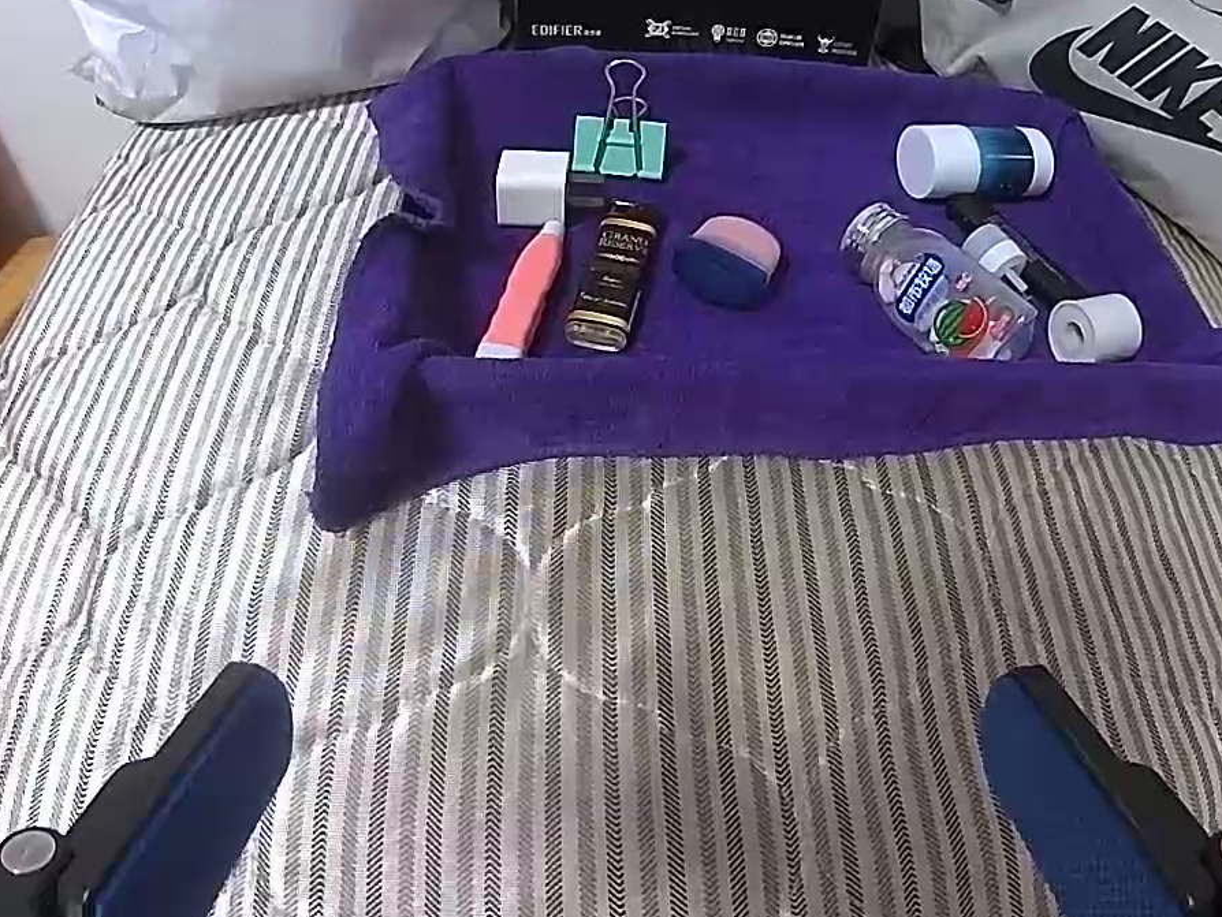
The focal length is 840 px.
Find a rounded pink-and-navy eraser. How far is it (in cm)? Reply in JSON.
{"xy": [730, 260], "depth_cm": 31.5}
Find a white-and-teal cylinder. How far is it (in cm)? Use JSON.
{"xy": [976, 161], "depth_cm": 35.9}
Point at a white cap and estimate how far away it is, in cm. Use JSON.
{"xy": [988, 242], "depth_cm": 33.3}
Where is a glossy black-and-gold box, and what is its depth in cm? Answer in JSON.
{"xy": [614, 278], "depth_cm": 31.7}
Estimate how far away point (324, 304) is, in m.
0.32
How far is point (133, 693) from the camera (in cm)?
22.1
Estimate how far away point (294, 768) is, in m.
0.21
